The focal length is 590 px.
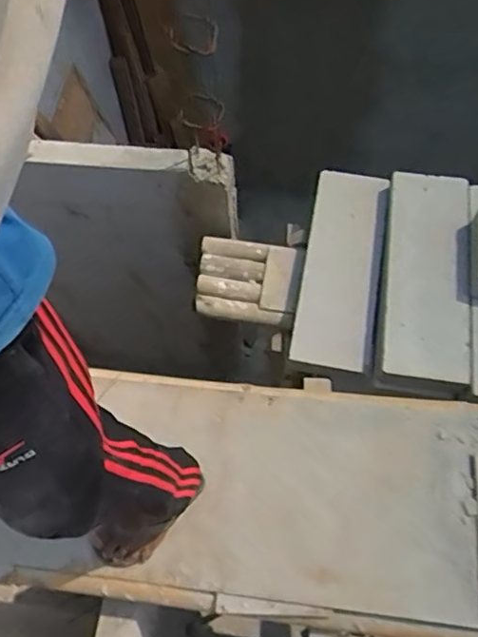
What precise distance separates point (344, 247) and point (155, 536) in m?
0.94

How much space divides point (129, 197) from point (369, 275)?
0.80 metres

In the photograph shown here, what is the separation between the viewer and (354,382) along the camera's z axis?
150.4 centimetres

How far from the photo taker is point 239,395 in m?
1.25

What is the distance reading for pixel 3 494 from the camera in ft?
1.98

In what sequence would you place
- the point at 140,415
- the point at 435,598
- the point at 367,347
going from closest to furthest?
the point at 435,598 < the point at 140,415 < the point at 367,347

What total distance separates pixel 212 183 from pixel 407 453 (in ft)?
2.94

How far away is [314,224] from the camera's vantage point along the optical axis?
1.73m

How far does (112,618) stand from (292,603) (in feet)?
1.28

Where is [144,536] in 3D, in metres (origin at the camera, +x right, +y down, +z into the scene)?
(-0.173, 0.402, 1.088)

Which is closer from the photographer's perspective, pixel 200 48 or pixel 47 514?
pixel 47 514

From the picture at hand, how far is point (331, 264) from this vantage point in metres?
1.64

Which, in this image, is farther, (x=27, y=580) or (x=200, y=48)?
(x=200, y=48)

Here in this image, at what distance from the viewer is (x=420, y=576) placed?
42.13 inches

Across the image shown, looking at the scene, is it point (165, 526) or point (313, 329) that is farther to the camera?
point (313, 329)

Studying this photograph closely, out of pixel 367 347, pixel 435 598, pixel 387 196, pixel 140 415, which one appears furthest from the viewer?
pixel 387 196

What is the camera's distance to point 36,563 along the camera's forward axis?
109.4 cm

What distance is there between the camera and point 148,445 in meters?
0.85

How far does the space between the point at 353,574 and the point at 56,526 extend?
597 mm

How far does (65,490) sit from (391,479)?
0.71 meters

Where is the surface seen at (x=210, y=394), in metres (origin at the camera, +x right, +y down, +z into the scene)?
(-0.060, 0.159, 1.246)

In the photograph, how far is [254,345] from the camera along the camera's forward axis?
115.40 inches

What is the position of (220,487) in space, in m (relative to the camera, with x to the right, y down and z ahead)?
(-0.036, 0.333, 1.166)
